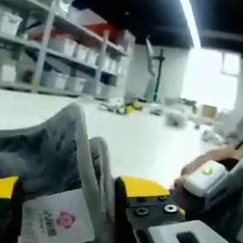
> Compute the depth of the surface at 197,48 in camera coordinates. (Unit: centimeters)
It's roughly 535.6 cm from the lens.
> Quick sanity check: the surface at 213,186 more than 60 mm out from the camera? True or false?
True
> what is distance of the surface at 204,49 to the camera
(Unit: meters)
Roughly 5.258 m.
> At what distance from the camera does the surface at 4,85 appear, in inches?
I'd say 89.4 in.
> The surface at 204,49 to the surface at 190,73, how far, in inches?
Roughly 31.6 in in a straight line.
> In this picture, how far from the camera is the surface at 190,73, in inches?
About 215.2 in.
